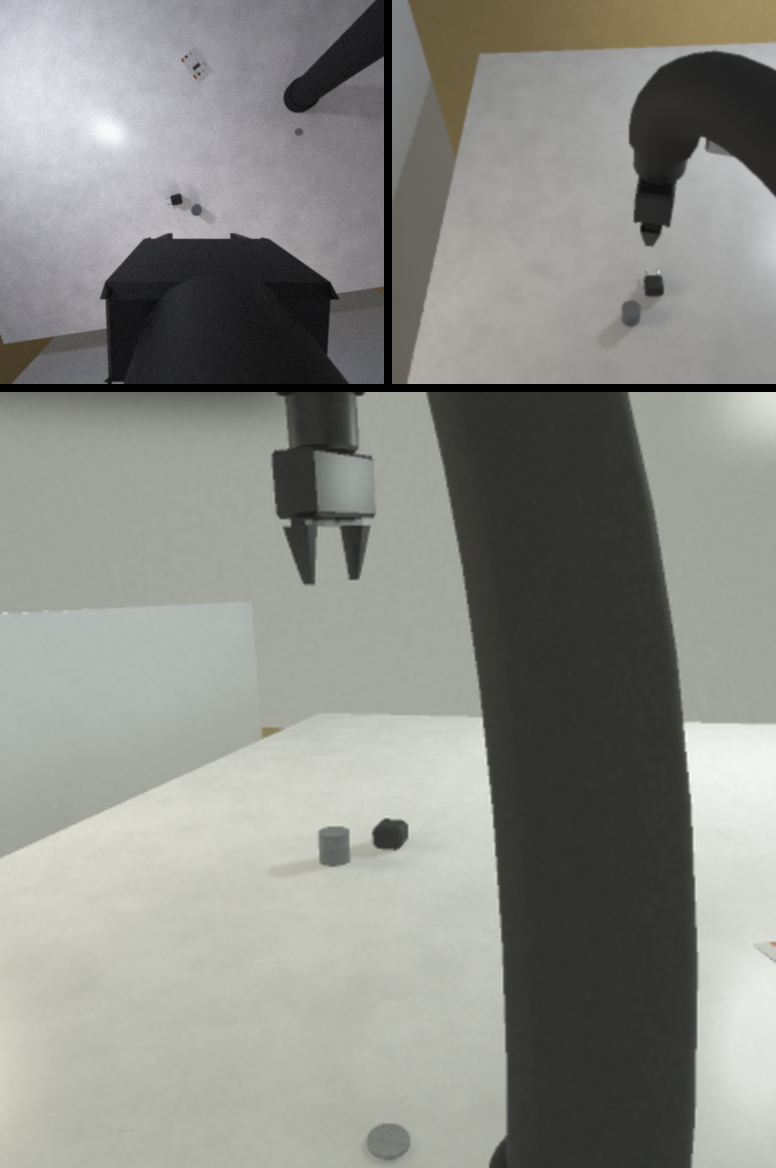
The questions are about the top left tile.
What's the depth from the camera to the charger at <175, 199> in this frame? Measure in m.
Its depth is about 0.405 metres.
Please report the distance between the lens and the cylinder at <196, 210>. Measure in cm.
I'd say 39.8 centimetres.
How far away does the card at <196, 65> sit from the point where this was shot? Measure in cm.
Roughly 39.9 centimetres from the viewpoint.
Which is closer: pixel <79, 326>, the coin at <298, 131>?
The closer one is the coin at <298, 131>.
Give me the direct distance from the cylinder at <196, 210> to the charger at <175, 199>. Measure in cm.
Approximately 6.9 centimetres.
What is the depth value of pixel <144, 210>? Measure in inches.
17.3 inches from the camera.
